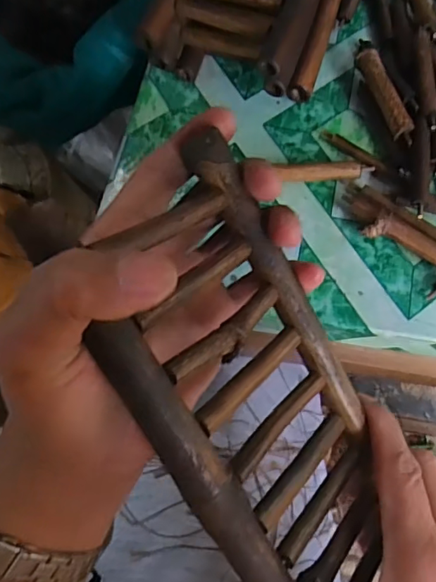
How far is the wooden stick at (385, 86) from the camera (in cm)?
33.6
